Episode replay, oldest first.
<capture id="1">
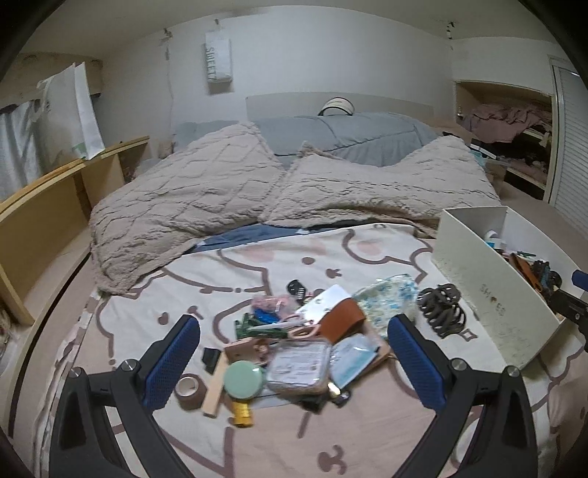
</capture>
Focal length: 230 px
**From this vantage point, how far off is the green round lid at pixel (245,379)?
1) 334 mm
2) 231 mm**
2

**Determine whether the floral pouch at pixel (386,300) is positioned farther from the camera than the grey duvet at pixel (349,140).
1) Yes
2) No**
2

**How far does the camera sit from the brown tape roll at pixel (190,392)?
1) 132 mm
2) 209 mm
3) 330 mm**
2

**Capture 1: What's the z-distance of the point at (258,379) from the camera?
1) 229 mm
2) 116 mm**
1

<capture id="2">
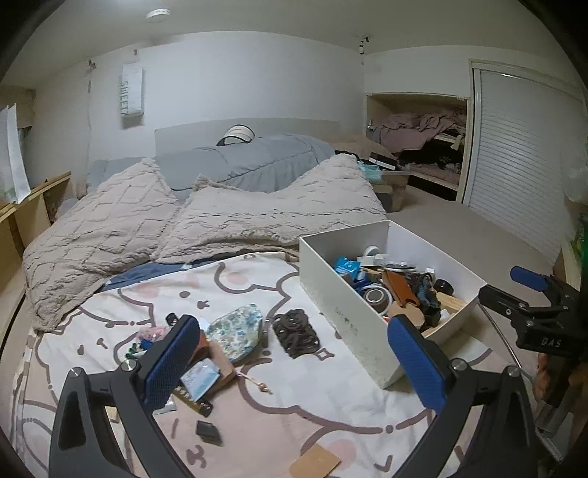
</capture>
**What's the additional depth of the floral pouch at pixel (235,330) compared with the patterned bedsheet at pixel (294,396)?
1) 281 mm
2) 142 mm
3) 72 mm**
3

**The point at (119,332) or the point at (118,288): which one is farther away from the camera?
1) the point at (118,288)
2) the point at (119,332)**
1

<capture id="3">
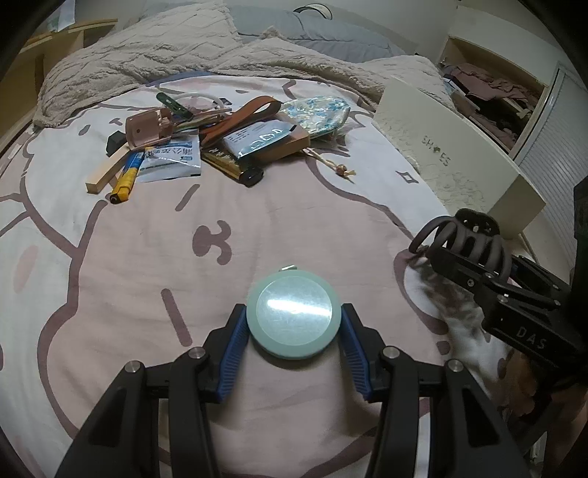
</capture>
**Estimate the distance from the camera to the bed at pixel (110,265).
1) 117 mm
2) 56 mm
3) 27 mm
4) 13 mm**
1

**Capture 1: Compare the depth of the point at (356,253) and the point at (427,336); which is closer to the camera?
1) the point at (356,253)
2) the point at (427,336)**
2

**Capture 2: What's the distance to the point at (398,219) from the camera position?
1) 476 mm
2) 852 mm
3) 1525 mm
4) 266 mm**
2

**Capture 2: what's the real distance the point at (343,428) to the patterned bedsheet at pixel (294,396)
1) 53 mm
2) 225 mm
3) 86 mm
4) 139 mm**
3

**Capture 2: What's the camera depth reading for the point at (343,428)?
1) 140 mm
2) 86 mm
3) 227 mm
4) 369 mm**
3

